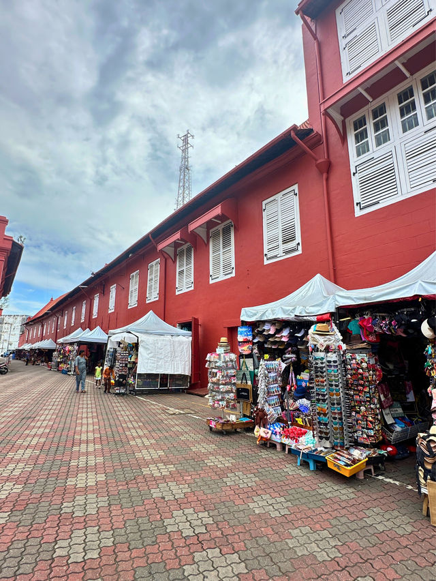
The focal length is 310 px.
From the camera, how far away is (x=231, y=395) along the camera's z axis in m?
6.57

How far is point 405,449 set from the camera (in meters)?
4.90

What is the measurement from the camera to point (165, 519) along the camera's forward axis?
3.04 metres

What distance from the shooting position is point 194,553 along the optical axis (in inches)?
100

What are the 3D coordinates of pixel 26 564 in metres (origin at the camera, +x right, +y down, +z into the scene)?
(-1.46, 2.09, 2.37)

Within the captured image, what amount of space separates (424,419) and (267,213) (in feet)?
20.9

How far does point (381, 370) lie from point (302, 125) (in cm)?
706

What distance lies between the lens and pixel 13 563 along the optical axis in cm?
238

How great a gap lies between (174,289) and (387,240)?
9368 millimetres

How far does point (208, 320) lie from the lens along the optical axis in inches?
451

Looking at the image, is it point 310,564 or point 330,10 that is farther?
point 330,10

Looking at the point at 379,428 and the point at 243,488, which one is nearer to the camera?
the point at 243,488

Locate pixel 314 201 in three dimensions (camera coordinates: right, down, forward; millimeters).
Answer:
(2460, -2269, 7914)

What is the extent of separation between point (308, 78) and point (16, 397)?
1329 centimetres

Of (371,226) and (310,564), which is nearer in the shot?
(310,564)

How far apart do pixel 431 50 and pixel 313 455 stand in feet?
24.5

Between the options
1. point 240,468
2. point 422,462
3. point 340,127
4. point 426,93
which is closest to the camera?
point 422,462

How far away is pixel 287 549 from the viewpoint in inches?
103

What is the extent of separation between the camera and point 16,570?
2312 millimetres

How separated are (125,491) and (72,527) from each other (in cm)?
83

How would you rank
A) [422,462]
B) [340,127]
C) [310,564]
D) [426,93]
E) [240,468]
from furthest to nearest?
[340,127] > [426,93] > [240,468] > [422,462] > [310,564]

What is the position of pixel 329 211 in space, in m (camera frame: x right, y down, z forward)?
(2.67, -1.88, 7.43)

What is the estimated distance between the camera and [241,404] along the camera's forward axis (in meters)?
6.57
